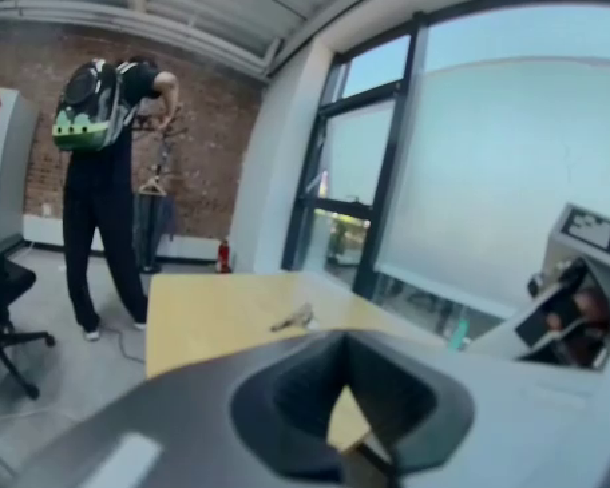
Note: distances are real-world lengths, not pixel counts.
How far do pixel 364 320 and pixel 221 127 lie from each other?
276.3 cm

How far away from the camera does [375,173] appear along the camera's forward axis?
1.24m

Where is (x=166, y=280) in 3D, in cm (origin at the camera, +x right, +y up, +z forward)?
(-41.5, -11.1, 56.4)

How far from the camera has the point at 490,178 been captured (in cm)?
63.4

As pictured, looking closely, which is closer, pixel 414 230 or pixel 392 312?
pixel 414 230

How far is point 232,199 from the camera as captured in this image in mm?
2688

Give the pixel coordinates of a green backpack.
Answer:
(84,119)

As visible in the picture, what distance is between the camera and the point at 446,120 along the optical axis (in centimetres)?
79.0

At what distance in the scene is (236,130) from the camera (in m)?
2.43

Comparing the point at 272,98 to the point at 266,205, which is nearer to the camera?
the point at 266,205

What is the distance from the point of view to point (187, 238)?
8.171 feet

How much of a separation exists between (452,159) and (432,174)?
0.13 m

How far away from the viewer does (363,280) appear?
111.5 centimetres

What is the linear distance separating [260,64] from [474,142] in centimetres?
244.0

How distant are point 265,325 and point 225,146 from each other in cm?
261.8

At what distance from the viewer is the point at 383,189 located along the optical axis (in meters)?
1.02

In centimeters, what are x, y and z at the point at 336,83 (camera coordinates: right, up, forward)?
(25.1, 157.0, 161.2)

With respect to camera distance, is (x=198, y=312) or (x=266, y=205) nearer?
(x=198, y=312)
